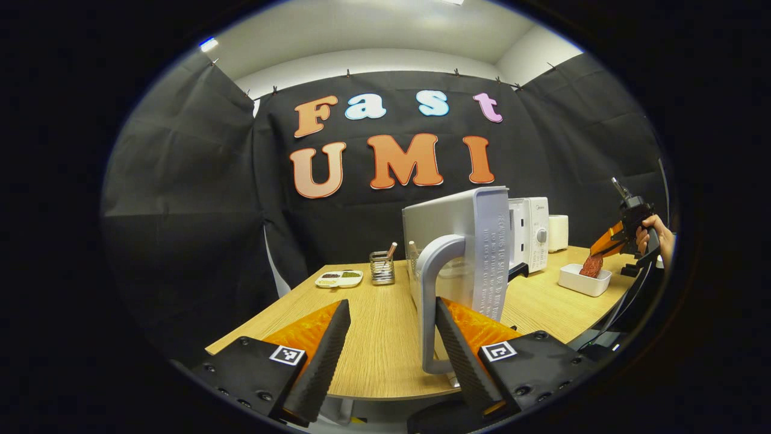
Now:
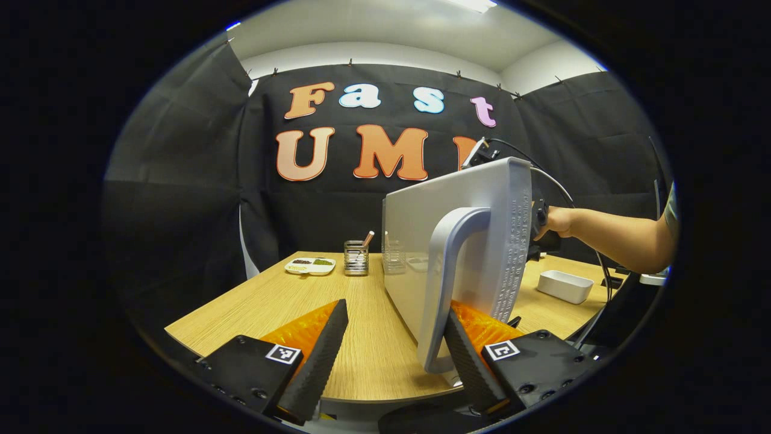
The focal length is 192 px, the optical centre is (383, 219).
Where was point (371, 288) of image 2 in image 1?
[398, 295]
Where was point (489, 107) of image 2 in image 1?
[493, 102]
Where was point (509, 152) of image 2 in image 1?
[518, 147]
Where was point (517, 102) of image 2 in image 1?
[519, 93]
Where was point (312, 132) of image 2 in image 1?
[324, 149]
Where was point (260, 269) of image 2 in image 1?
[291, 285]
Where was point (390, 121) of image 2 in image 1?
[398, 129]
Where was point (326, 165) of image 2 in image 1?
[343, 180]
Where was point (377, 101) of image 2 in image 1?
[382, 110]
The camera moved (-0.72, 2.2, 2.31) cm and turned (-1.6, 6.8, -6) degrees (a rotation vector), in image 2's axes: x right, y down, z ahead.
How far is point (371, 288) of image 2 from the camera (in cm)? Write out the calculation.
Match in image 1: (398, 295)
Lens distortion: too large to triangulate
Estimated depth ≈ 46.8 cm
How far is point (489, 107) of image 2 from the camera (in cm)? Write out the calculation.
Match in image 1: (493, 102)
Lens distortion: too large to triangulate
Estimated depth ≈ 99.0 cm
